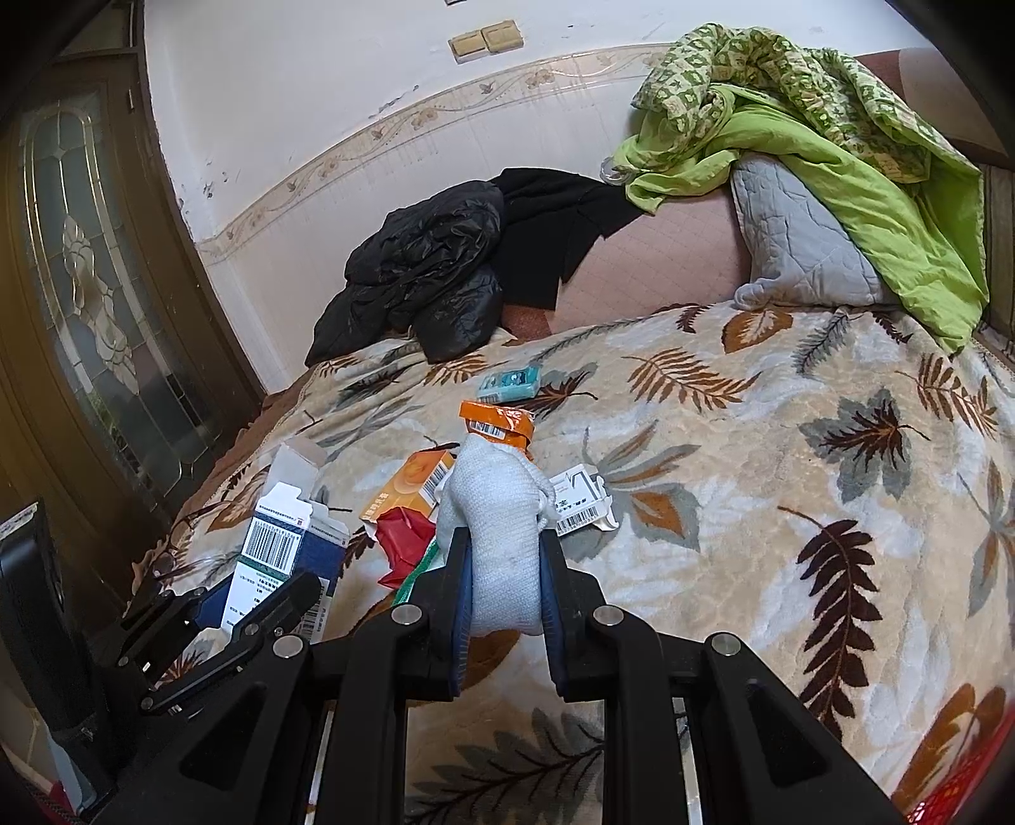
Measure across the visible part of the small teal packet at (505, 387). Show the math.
Actual size ~ 8.0 cm
Endpoints: (476, 395), (539, 379)
Size in the image = sqrt((539 - 476)**2 + (395 - 379)**2) = 65 px
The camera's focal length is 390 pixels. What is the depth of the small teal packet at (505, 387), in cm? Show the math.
Distance = focal length * actual size / size in the image = 390 * 8.0 / 65 = 48.0 cm
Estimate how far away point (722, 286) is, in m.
0.574
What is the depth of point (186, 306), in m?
0.828
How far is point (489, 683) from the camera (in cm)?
19.4
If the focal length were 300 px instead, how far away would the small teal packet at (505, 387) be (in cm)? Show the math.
Distance = focal length * actual size / size in the image = 300 * 8.0 / 65 = 36.9 cm
